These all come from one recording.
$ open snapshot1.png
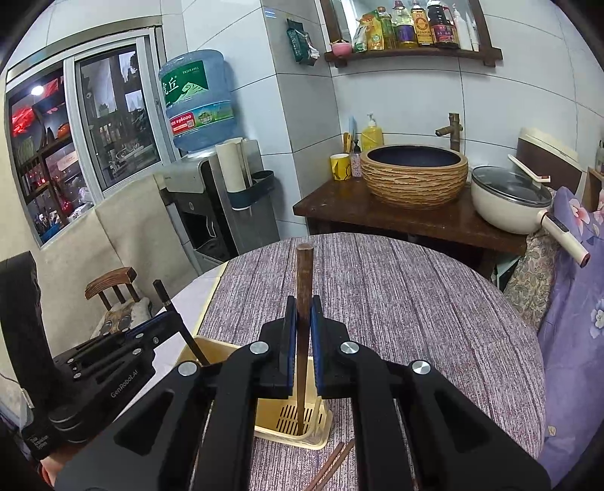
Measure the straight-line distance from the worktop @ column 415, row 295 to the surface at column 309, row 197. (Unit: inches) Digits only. 22.9
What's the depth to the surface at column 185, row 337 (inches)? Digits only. 7.2
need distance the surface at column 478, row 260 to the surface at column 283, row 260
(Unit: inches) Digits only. 23.5
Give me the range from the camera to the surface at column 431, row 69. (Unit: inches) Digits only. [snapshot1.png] 24.6
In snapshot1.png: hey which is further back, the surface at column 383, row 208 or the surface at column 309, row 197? surface at column 309, row 197
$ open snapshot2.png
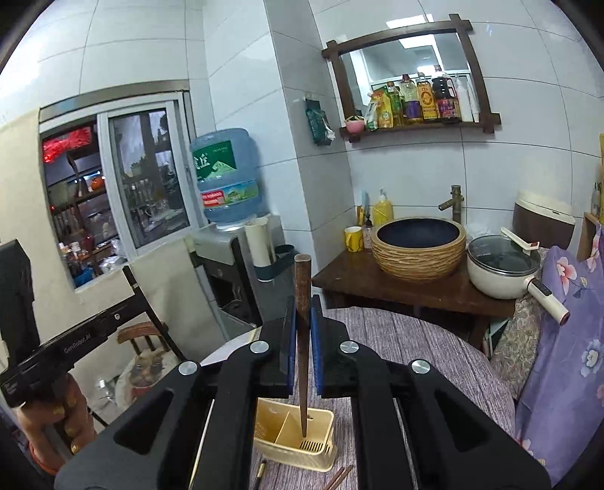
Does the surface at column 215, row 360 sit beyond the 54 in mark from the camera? no
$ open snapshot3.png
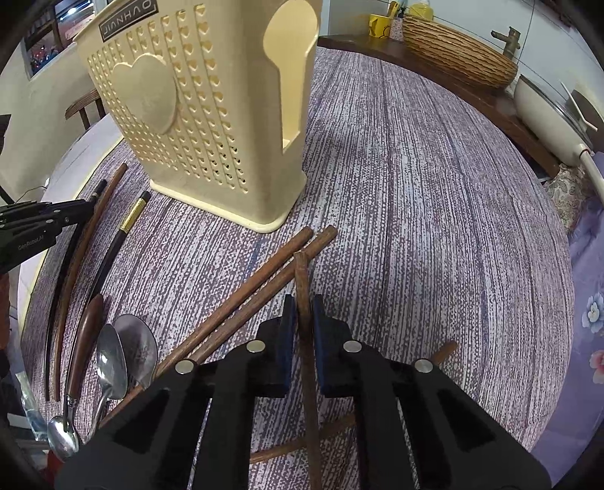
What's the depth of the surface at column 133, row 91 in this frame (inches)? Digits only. 2.9
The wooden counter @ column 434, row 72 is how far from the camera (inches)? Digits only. 15.4
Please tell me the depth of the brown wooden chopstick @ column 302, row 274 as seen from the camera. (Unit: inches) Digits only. 5.1
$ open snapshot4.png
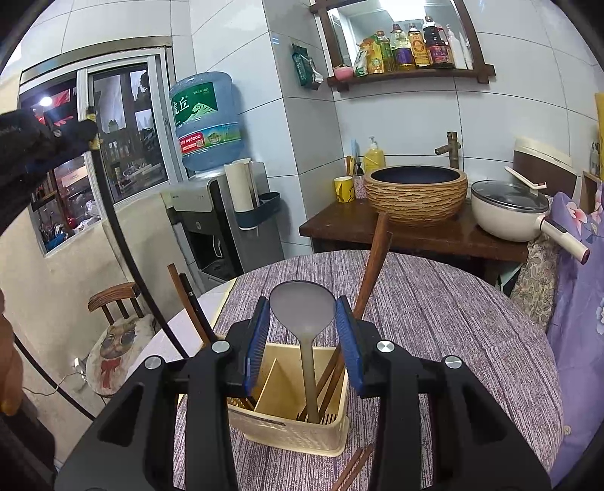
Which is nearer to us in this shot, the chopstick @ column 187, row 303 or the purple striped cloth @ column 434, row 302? chopstick
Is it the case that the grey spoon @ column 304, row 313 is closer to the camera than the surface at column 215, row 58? yes
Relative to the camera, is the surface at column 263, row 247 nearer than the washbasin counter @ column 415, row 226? no
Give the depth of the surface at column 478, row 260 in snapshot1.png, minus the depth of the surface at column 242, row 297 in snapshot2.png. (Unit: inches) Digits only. -14.5
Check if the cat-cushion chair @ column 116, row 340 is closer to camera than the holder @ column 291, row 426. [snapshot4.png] no
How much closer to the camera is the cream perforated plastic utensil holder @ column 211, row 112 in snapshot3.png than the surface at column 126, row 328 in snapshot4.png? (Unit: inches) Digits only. 20.6
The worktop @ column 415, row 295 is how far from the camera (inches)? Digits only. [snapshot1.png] 15.4
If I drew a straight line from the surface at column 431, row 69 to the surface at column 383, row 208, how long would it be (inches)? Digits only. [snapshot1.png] 25.6
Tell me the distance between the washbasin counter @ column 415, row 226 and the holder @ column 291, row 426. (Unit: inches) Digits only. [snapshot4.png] 26.6
